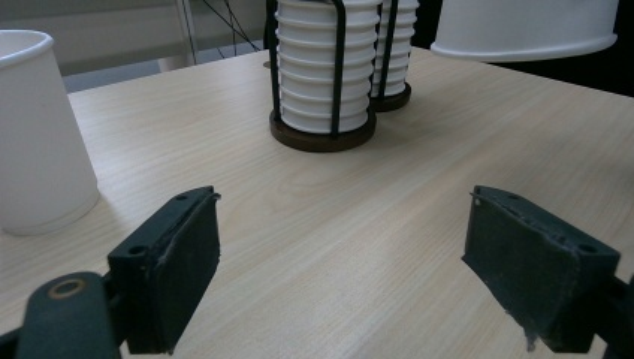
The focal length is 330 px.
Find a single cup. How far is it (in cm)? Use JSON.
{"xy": [41, 135], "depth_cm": 18.2}
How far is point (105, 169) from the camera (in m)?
0.270
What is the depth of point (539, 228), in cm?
6.8
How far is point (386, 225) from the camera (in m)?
0.220
